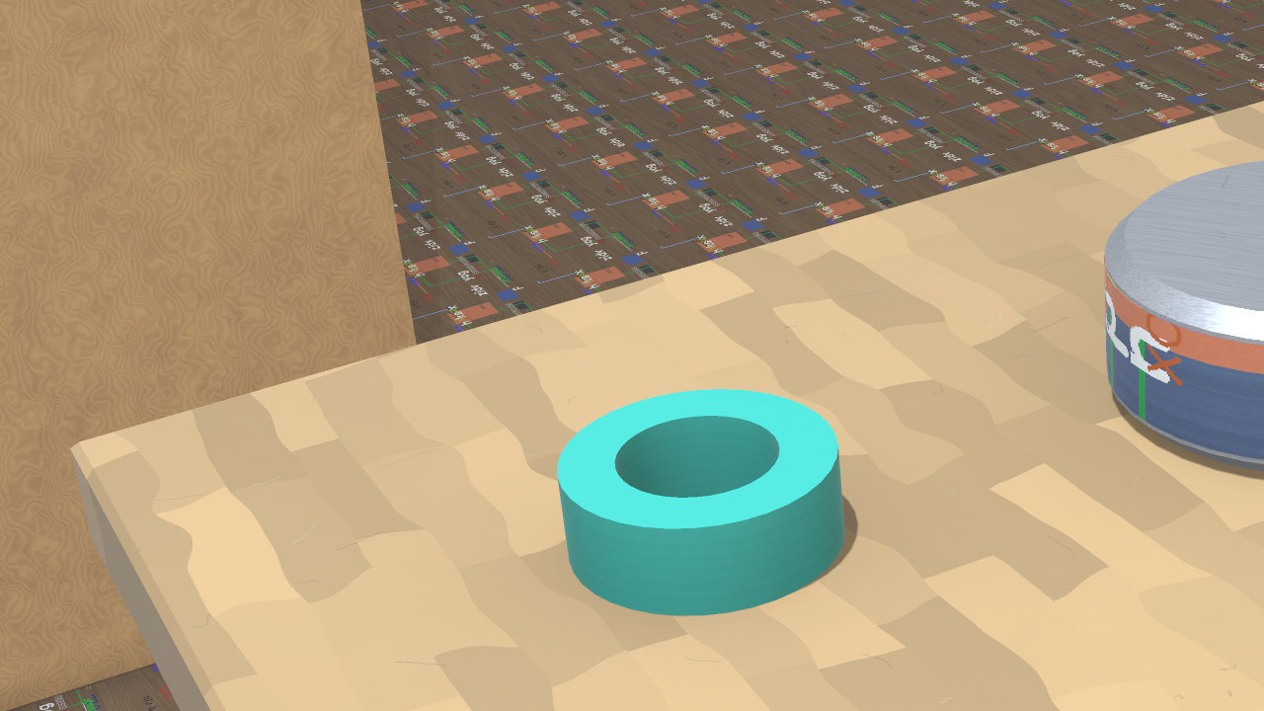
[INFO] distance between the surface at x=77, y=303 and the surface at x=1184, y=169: 153.4 centimetres
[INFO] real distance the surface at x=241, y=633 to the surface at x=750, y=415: 10.8 centimetres
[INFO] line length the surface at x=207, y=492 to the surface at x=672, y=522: 12.0 centimetres
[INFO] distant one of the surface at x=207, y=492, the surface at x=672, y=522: the surface at x=207, y=492
